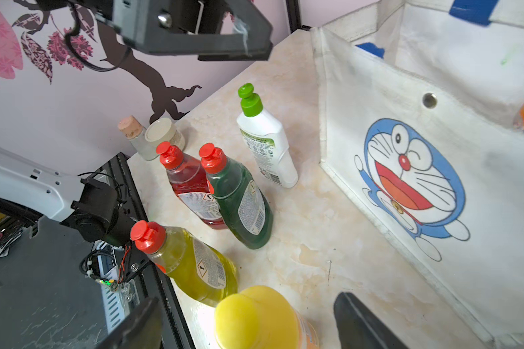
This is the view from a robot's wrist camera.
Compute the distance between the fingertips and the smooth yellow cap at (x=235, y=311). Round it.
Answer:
3 cm
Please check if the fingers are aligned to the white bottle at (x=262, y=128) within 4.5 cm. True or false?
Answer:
True
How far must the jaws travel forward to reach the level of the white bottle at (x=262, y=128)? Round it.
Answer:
27 cm
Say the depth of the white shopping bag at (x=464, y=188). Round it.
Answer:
18 cm
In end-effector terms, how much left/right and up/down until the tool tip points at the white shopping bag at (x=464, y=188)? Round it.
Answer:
Right 17 cm, up 0 cm
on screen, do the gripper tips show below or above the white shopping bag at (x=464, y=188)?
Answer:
Below
